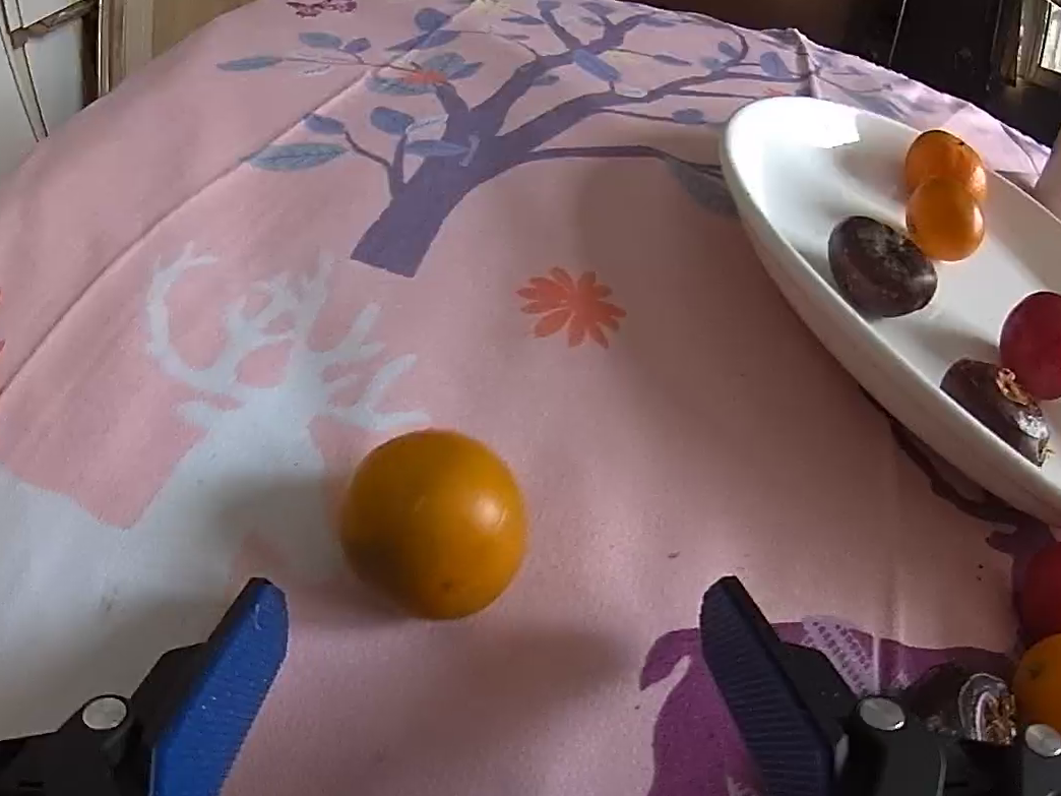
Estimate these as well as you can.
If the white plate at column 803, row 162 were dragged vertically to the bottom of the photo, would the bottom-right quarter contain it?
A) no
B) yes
B) yes

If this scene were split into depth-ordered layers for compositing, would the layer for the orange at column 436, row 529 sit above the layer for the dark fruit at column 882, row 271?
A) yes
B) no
A) yes

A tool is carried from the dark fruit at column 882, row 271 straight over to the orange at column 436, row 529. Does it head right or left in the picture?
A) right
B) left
B) left

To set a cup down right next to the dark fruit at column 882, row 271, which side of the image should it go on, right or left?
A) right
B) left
A) right

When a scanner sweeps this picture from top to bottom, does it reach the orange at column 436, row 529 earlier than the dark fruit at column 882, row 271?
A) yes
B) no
B) no

